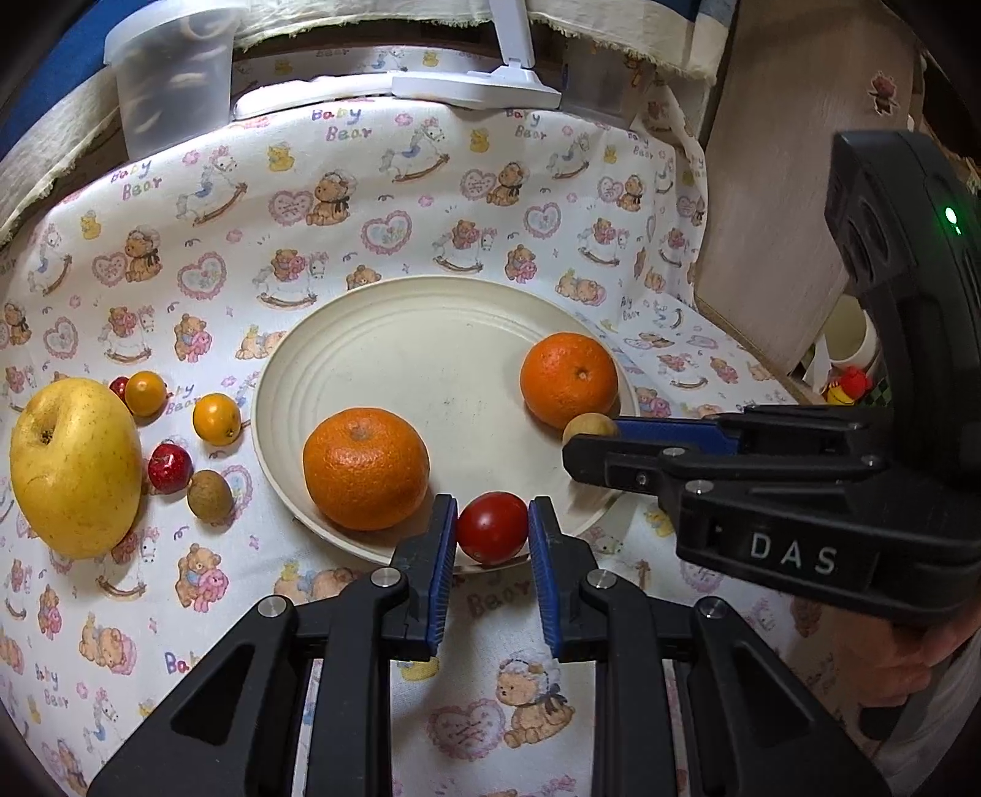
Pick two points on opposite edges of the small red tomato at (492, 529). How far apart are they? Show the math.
Physical span ≈ 2.5 cm
Edge pixels: (492, 491), (492, 565)
Apparent span = 565 - 491 = 74 px
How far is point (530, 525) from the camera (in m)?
0.112
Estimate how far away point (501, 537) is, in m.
0.114
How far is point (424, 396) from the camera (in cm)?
20.0
